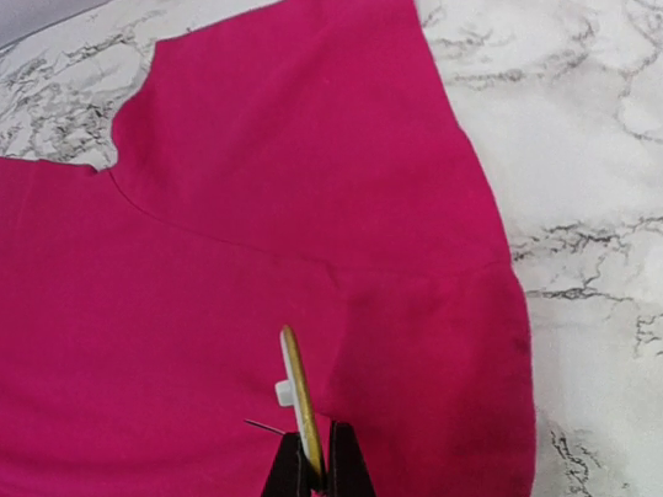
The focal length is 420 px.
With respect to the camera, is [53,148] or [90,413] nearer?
[90,413]

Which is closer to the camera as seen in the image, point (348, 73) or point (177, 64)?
point (348, 73)

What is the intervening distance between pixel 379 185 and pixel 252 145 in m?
0.065

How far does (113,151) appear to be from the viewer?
0.230 m

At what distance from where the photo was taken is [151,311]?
0.176 meters

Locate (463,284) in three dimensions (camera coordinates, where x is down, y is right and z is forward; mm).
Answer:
(12, 45, 141)

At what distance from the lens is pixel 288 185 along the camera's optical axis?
6.96 inches

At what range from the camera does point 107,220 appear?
8.13 inches

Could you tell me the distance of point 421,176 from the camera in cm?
15.9

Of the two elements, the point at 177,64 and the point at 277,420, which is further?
the point at 177,64

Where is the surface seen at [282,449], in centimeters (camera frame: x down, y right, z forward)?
(4.3, -1.0, 8.4)

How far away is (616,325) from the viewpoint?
12.2 centimetres

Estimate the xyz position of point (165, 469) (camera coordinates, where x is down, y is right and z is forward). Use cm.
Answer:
(9.0, -6.5, 14.7)

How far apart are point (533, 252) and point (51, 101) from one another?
36.6cm

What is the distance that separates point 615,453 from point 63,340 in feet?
0.816

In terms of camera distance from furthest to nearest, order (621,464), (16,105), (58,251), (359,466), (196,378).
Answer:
(16,105) > (58,251) > (196,378) > (621,464) > (359,466)

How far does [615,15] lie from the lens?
160 millimetres

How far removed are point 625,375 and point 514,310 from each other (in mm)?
47

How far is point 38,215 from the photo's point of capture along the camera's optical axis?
0.233 m

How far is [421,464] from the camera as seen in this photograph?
0.408 feet

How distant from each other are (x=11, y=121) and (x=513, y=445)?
1.472 ft

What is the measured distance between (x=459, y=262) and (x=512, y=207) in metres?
0.031

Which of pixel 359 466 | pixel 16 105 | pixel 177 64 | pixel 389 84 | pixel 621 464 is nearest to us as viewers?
pixel 359 466
